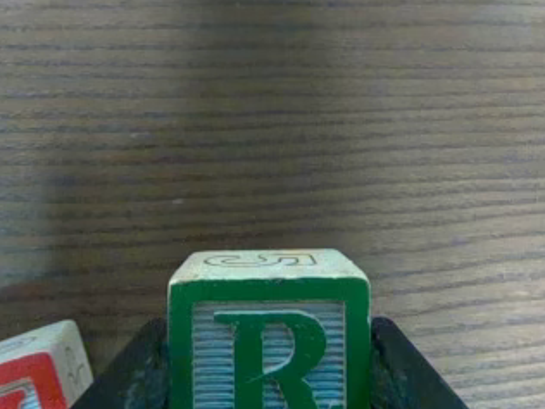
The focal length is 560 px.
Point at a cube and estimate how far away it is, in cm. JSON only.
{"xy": [268, 308], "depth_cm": 7.9}
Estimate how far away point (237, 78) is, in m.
0.135
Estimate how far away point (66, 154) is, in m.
0.126
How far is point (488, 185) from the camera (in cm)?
14.4
